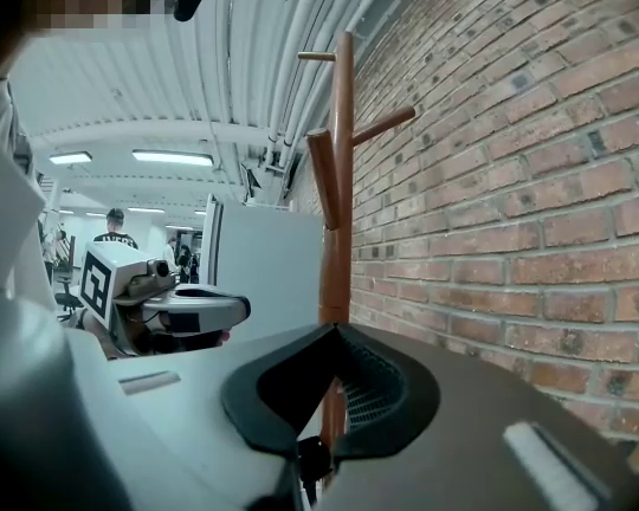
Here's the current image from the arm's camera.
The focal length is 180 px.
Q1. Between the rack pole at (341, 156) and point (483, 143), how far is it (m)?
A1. My estimate is 0.326 m.

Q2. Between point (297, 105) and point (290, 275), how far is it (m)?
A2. My estimate is 1.305 m.

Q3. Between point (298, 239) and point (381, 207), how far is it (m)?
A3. My estimate is 0.356 m.

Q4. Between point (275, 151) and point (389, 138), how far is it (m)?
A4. My estimate is 1.823 m.

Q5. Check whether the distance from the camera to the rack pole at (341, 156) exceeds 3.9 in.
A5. Yes

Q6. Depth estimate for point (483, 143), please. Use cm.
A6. Roughly 22.8 cm from the viewpoint.

